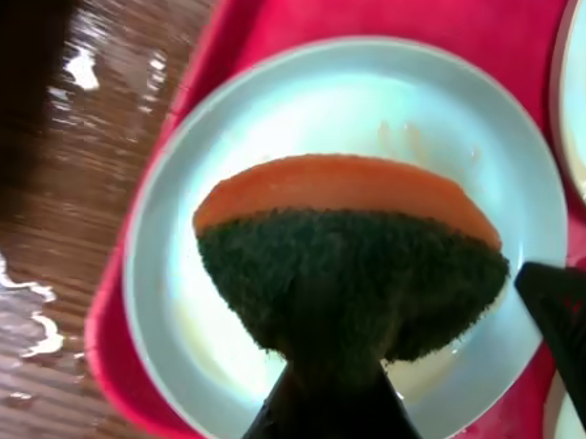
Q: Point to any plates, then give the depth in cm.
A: <349, 114>, 17.8 centimetres
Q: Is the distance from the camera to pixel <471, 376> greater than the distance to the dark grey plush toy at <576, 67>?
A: There isn't a dark grey plush toy in this view.
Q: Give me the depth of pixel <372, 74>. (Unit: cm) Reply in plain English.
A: The camera sees pixel <372, 74> at a depth of 17.3 centimetres.
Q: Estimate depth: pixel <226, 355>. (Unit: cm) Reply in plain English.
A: Pixel <226, 355> has a depth from the camera of 19.5 centimetres.
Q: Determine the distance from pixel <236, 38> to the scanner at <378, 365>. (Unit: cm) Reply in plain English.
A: This photo doesn't show any scanner.
